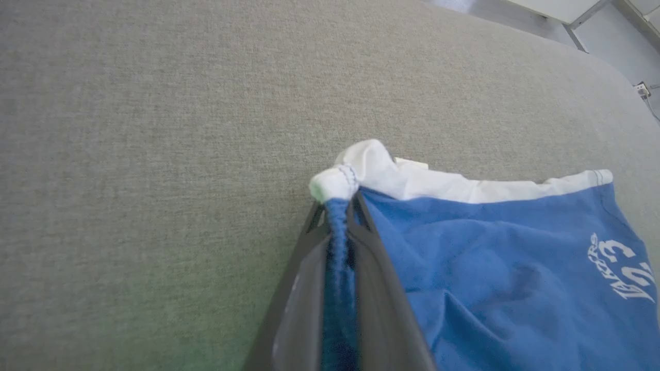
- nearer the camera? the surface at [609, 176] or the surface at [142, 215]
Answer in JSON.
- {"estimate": "surface at [142, 215]"}
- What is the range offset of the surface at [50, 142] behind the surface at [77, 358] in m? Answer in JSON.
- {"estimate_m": 0.020}
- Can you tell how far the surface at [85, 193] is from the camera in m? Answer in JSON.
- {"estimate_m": 0.102}
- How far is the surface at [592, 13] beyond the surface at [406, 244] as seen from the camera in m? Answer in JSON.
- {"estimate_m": 0.973}
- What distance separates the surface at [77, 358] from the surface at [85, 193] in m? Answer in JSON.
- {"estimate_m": 0.062}
